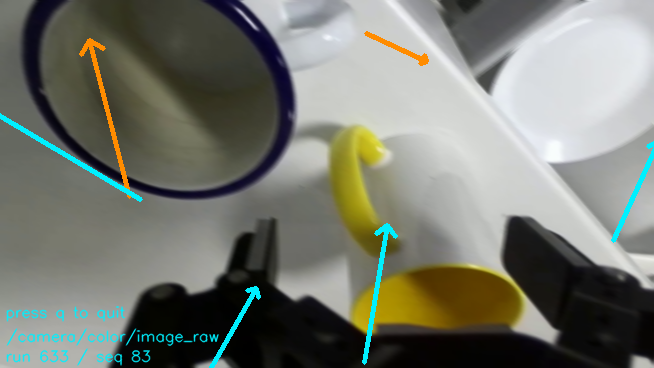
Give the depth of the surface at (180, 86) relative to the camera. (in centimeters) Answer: 22 cm
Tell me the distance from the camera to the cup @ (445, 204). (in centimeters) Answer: 21 cm
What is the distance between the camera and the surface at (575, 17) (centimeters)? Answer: 39 cm
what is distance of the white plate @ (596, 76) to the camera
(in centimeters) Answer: 44 cm
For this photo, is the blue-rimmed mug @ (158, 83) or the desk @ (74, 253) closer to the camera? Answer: The blue-rimmed mug
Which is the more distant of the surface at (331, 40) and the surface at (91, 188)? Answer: The surface at (91, 188)
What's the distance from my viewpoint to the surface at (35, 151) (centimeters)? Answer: 26 cm
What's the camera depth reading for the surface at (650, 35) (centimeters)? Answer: 41 cm
